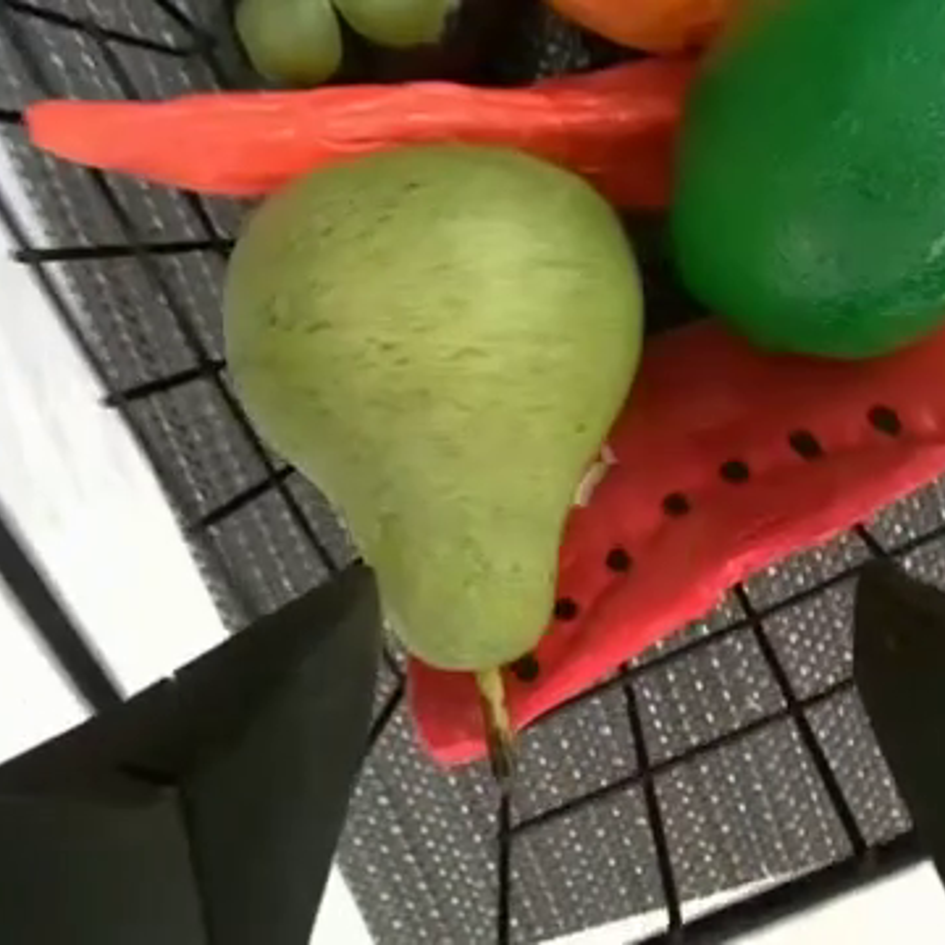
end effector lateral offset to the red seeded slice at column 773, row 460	Right by 30 mm
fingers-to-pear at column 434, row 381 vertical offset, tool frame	Up by 22 mm
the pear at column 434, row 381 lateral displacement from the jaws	Left by 29 mm
